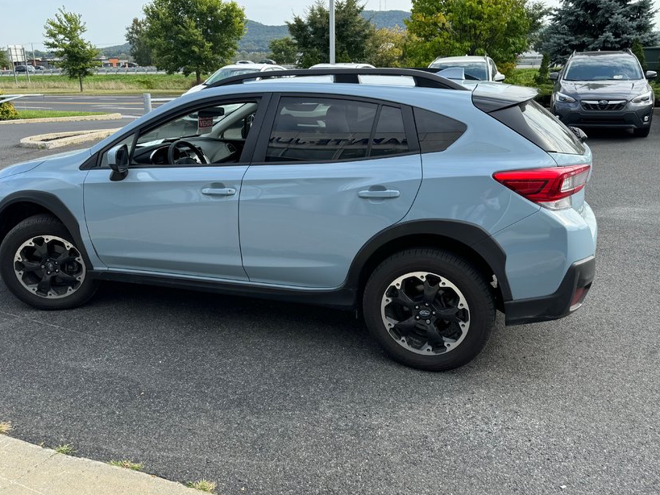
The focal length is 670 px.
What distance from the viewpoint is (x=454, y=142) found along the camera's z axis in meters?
3.78

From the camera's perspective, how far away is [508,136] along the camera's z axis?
3715 millimetres

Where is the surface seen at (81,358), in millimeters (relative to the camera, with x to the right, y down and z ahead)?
(-1542, 688, 4119)

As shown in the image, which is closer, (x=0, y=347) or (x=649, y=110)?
(x=0, y=347)

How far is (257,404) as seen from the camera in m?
3.57

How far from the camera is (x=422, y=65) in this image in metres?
28.2

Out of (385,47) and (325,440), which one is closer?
(325,440)

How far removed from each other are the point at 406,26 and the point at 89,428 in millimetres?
27972

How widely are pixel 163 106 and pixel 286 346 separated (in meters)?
1.80

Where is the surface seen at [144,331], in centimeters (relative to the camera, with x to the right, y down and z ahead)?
(-126, 57, 453)

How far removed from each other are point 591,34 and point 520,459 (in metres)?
25.8

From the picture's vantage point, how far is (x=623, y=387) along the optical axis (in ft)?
12.3

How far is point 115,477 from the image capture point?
283 cm

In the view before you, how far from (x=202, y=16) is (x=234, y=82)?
41.5m

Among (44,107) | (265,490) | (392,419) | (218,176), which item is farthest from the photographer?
(44,107)

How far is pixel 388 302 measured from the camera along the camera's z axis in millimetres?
3923

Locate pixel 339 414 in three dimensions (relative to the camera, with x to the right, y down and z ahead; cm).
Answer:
(5, 87, 347)

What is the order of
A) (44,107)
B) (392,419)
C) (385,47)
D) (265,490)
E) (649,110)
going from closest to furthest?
(265,490) → (392,419) → (649,110) → (44,107) → (385,47)

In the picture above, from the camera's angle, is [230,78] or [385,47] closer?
[230,78]

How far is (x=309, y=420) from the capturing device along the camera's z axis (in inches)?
135

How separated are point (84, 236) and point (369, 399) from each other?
2345 mm

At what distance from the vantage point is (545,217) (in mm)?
3590

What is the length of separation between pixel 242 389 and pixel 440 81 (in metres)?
2.16
